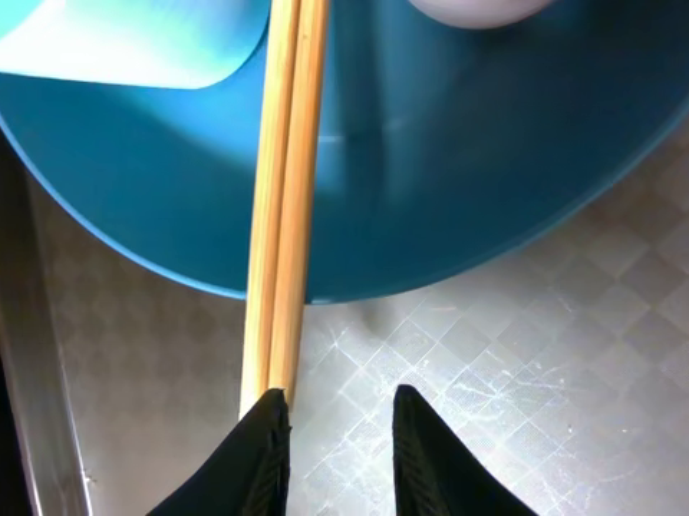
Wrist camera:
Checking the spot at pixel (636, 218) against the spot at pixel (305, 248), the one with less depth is the spot at pixel (305, 248).
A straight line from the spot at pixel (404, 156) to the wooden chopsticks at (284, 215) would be 54 millimeters long.
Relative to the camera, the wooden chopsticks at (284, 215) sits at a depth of 107 millimeters.
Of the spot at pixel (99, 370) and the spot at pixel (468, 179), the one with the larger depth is the spot at pixel (99, 370).
